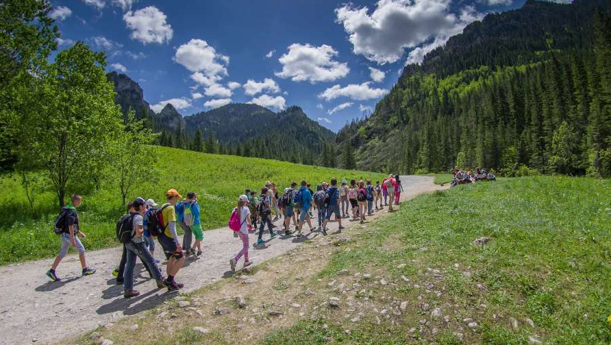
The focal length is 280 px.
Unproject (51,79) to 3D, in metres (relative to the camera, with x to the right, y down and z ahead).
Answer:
(-15.12, -5.53, 16.45)

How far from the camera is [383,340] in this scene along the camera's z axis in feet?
17.4

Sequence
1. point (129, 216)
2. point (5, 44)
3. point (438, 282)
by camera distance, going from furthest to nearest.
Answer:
point (5, 44), point (129, 216), point (438, 282)

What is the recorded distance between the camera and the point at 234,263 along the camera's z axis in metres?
9.18

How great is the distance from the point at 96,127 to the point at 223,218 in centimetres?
981

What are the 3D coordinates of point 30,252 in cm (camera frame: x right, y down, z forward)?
(-1164, 336, 1172)

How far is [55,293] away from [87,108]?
13.3 meters

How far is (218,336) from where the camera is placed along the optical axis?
5.69m

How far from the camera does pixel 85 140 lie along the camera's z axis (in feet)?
55.2

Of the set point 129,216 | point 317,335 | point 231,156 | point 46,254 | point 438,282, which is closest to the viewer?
point 317,335

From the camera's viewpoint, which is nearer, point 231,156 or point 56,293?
point 56,293

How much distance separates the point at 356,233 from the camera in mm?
12888

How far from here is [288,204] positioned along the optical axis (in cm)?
1500

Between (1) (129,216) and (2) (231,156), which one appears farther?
(2) (231,156)

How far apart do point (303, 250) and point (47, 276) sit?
9.04 meters

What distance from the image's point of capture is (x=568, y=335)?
5.05m

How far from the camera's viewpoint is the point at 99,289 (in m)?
8.48

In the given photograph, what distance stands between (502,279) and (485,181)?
2625 cm

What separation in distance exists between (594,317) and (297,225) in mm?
11386

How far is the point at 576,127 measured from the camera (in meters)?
64.3

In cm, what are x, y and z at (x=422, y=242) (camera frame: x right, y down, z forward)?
(394, 236, 935)

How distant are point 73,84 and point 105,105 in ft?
6.50

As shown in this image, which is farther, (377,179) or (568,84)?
(568,84)
